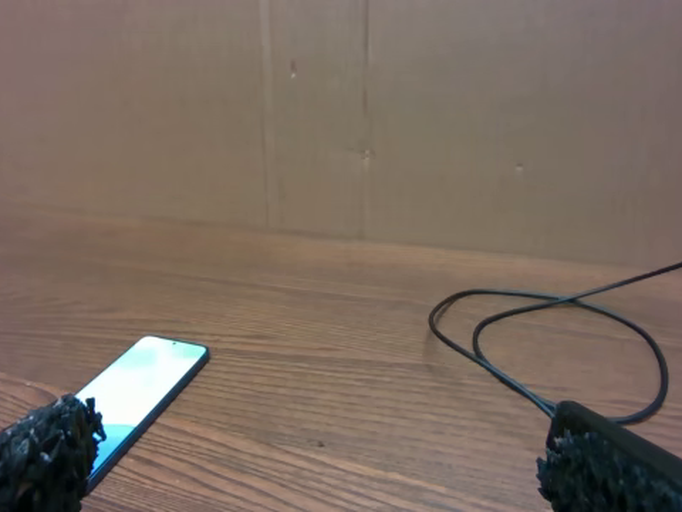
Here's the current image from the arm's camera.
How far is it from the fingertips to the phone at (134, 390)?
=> 32.6 cm
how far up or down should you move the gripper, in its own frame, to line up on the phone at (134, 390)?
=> down by 18.3 cm
